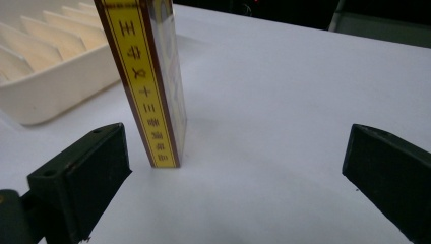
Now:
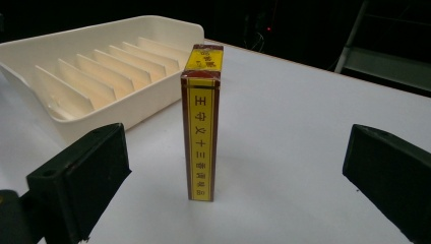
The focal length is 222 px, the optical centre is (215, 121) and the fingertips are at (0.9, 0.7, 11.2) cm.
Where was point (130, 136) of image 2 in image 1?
[90, 105]
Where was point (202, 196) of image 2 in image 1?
[166, 162]
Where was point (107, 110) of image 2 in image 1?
[51, 72]
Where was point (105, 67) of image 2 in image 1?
[53, 27]
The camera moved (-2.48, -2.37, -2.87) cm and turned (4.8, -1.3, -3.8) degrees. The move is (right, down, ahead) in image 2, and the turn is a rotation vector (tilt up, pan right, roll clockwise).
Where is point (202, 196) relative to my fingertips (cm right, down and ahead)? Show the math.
Same point in image 1: (166, 162)
Lens distortion: small
Without the rotation = (166, 162) rotated by (-4.8, 1.3, 3.8) degrees = (167, 178)
Parallax in x = 167 − 202 = -35 px
Pixels from centre = 167 − 215 = -48 px
Depth = (focal length × move right − pixels from centre × move ahead) ÷ parallax = (222 × (-2.48) − (-48) × (-2.87)) ÷ (-35) = (-550.56 − 137.76) ÷ (-35) = -688.32 ÷ (-35) = 19.7 cm
Right of the camera = (x − centre x) × depth ÷ focal length = (202 − 215) × 19.7 ÷ 222 = -1.2 cm
Down from the camera = (y − centre y) × depth ÷ focal length = (196 − 121) × 19.7 ÷ 222 = 6.7 cm
Offset = (right, down, depth) − fingertips = (-1.2, 6.7, 19.7) − (0.9, 0.7, 11.2) = (-2.1, 6.0, 8.5) cm
Between the fingers? no
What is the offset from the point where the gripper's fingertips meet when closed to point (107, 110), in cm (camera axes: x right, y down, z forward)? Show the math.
Same point in image 1: (51, 72)
Lens distortion: small
Without the rotation = (51, 72) rotated by (-4.8, 1.3, 3.8) degrees = (64, 82)
Parallax in x = 64 − 107 = -43 px
Pixels from centre = 64 − 215 = -151 px
Depth = (focal length × move right − pixels from centre × move ahead) ÷ parallax = (222 × (-2.48) − (-151) × (-2.87)) ÷ (-43) = (-550.56 − 433.37) ÷ (-43) = -983.93 ÷ (-43) = 22.9 cm
Right of the camera = (x − centre x) × depth ÷ focal length = (107 − 215) × 22.9 ÷ 222 = -11.1 cm
Down from the camera = (y − centre y) × depth ÷ focal length = (110 − 121) × 22.9 ÷ 222 = -1.1 cm
Offset = (right, down, depth) − fingertips = (-11.1, -1.1, 22.9) − (0.9, 0.7, 11.2) = (-12.0, -1.8, 11.7) cm
Between the fingers? no
